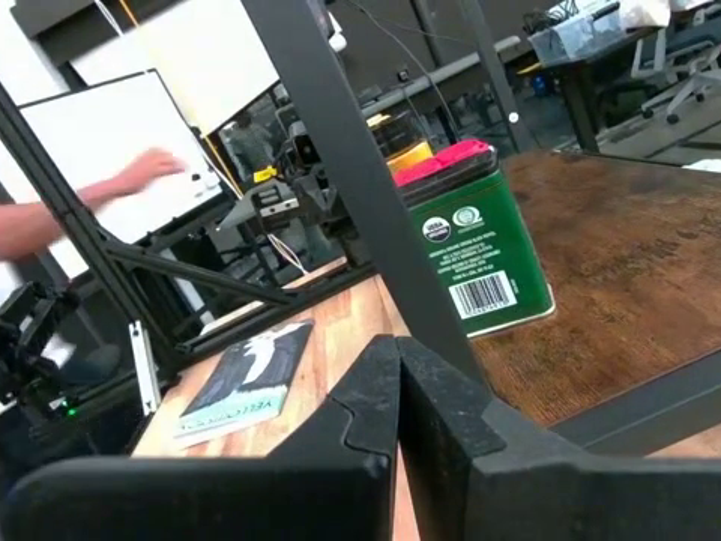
camera to pixel (x=202, y=151) distance pls
Options: 6.900 m | 1.595 m | 3.317 m | 0.767 m
-> 3.317 m
What is the depth value of pixel (x=676, y=447)?
Options: 0.408 m | 0.275 m
-> 0.275 m
camera to pixel (x=576, y=75) distance pls
Options: 3.660 m | 2.420 m | 8.371 m | 5.535 m
-> 2.420 m
Taking 1 m as the threshold, is pixel (x=556, y=59) beyond it from the camera?
Options: Yes | No
-> Yes
Estimate the distance from the camera to pixel (x=177, y=400).
Options: 0.353 m | 0.692 m
-> 0.692 m
